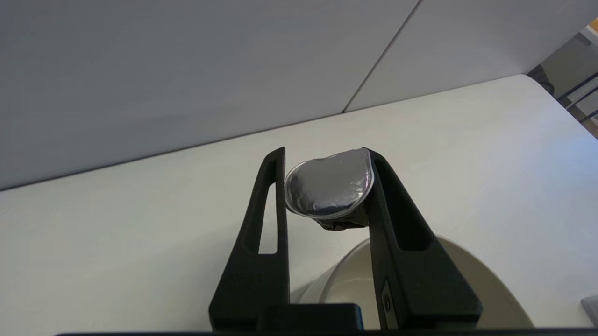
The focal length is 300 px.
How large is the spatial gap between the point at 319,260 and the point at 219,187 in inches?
3.02

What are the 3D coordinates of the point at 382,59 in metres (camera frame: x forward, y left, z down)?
(0.215, -0.056, -0.080)

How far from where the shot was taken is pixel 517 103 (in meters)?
0.401

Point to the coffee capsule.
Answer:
(329, 191)

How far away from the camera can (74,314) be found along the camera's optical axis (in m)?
0.132

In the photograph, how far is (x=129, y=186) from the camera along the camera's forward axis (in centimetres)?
17.0

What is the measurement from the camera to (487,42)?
28.1 cm

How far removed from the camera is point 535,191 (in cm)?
30.4

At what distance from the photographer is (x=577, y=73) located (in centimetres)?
112.6

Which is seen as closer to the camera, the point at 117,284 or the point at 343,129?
the point at 117,284

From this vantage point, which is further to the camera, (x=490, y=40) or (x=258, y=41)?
(x=490, y=40)

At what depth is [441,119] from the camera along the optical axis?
1.032 ft

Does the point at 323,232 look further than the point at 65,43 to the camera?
Yes

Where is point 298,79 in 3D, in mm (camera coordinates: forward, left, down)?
(188, 3, -58)

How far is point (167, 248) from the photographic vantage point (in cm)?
16.0

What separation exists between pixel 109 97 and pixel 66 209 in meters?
0.067

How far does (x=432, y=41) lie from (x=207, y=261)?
0.221m

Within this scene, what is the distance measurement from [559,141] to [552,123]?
0.036 metres
